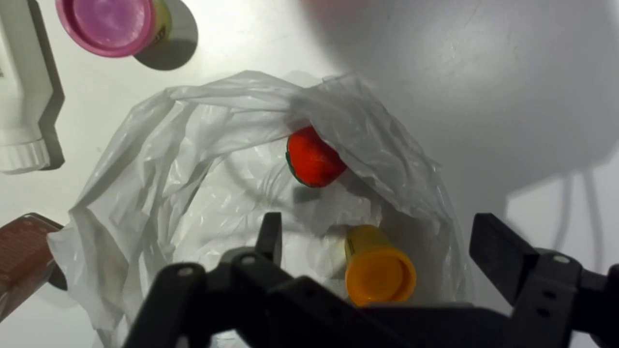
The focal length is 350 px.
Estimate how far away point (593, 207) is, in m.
0.311
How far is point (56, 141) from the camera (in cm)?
26.9
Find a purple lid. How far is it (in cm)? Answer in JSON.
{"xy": [108, 25], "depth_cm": 19.9}
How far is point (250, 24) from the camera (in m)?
0.251
